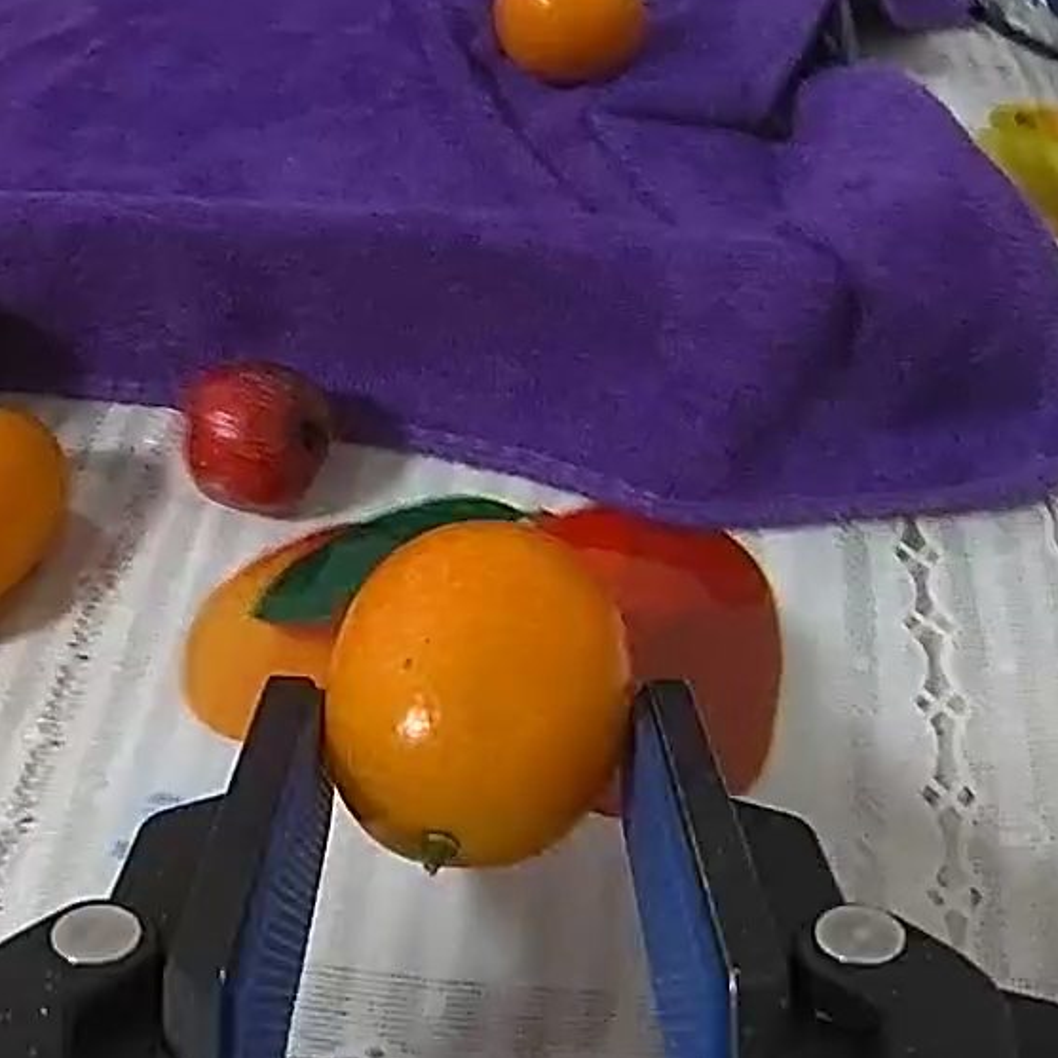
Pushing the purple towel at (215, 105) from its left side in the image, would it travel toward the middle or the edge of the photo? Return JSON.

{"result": "the middle"}

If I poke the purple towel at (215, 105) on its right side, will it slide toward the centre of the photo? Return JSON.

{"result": "no"}

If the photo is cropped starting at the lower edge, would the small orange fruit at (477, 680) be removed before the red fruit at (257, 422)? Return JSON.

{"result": "yes"}

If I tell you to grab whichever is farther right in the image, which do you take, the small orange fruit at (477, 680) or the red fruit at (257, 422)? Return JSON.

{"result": "the small orange fruit"}

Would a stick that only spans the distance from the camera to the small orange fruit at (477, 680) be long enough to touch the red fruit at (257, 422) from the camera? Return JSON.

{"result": "no"}

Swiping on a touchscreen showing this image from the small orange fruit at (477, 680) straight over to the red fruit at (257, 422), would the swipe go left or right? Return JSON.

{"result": "left"}

